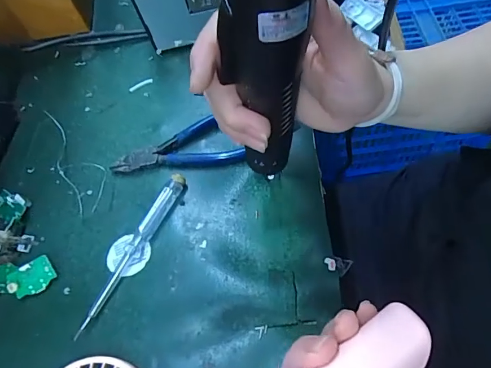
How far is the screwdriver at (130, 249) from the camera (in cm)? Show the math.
Edges: (182, 176), (74, 340)
Physical size across the line of sight ≈ 15.7 cm
Size in the image = √((182 − 74)² + (340 − 176)²) = 196 px
Focal length ≈ 410 px
Depth = focal length × physical size / size in the image = 410 × 15.7 / 196 = 32.8 cm
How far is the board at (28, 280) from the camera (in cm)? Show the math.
Edges: (7, 292), (53, 267)
Physical size across the line of sight ≈ 4.0 cm
Size in the image = √((53 − 7)² + (292 − 267)²) = 52 px
Depth = focal length × physical size / size in the image = 410 × 4.0 / 52 = 31.5 cm
